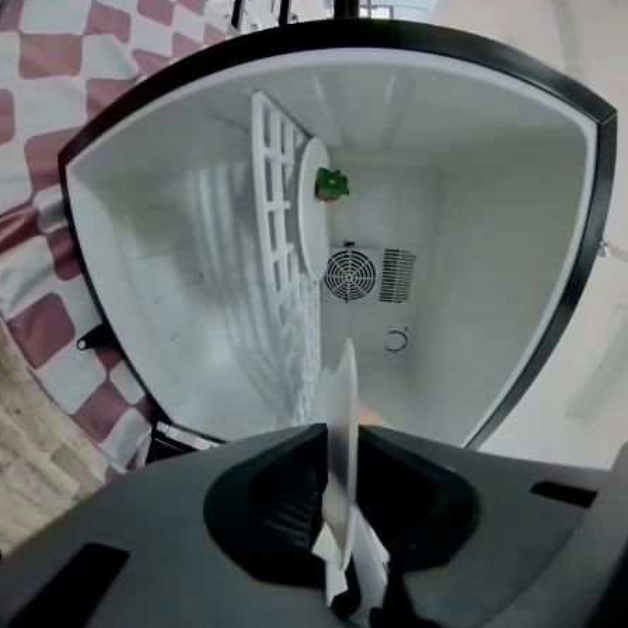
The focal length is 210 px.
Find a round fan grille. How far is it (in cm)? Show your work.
Position in the image: (352, 271)
Edges: (339, 297), (361, 253)
Apparent span = sqrt((361 - 339)^2 + (297 - 253)^2) = 49 px
Physical span: about 7.6 cm
Depth = focal length * physical span / apparent span = 210 * 7.6 / 49 = 32.6 cm
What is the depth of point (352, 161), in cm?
23.7
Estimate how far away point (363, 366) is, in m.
0.39
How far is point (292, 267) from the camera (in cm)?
19.1
